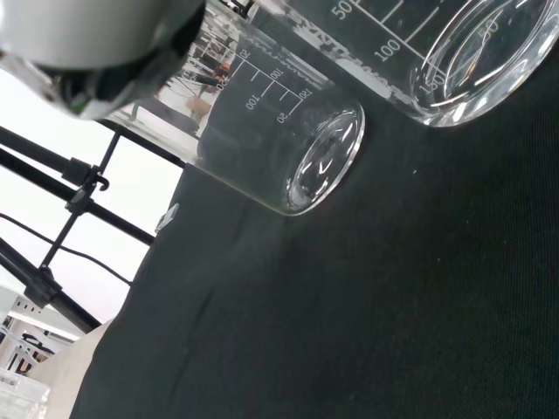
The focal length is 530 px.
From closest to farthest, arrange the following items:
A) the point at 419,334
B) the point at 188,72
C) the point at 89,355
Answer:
the point at 419,334 → the point at 188,72 → the point at 89,355

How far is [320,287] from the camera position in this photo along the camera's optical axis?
189mm

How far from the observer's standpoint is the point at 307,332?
18.1 cm

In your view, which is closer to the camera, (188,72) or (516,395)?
(516,395)

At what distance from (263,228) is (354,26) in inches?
5.58

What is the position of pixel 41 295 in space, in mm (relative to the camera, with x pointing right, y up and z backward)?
(-271, -96, -607)

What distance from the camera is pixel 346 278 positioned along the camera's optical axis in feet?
0.582

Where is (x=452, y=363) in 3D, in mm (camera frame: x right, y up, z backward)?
(38, -34, -121)

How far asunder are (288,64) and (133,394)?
0.211 meters

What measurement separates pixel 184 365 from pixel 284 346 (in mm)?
96

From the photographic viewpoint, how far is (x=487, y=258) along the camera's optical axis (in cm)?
12.7

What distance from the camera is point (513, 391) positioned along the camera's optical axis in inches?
4.09

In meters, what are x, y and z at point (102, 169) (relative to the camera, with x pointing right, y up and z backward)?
(-0.245, 0.056, -0.735)

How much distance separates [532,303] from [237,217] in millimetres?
221

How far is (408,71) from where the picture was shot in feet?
0.501

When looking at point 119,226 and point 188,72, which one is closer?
point 188,72

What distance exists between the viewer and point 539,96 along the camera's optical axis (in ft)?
0.458

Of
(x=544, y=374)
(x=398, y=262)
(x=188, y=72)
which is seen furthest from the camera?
(x=188, y=72)

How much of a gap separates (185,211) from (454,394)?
35.9 cm

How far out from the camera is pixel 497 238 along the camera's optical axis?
0.127 meters

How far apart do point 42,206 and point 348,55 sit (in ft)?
3.747

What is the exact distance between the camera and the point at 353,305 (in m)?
0.166

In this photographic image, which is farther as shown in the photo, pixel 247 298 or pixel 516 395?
pixel 247 298
